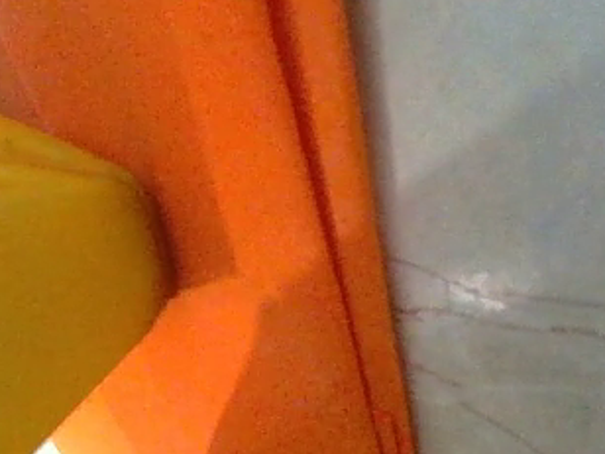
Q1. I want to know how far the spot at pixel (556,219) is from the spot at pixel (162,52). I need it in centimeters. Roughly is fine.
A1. 4 centimeters.

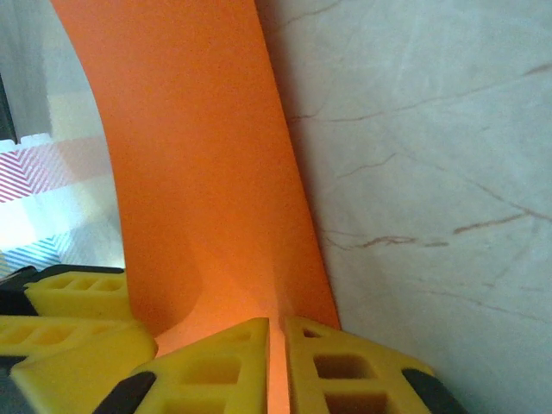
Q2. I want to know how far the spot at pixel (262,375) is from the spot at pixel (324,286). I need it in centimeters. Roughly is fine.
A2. 2 centimeters.

